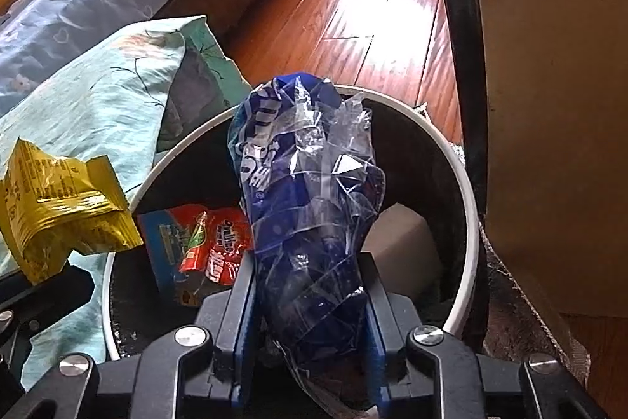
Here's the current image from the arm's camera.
Which one is farther, camera-wise: the yellow packet or the bin? Answer in a sentence.
Answer:
Depth comparison of the yellow packet and the bin: the farther is the bin.
Does the width of the blue plastic wrapper exceed 0.02m? (yes/no)
Answer:
yes
What's the distance between the yellow packet seen at (55, 206) and the blue plastic wrapper seen at (312, 182)? Answer in a sentence.
Answer:
distance from the yellow packet seen at (55, 206) to the blue plastic wrapper seen at (312, 182) is roughly 0.108m
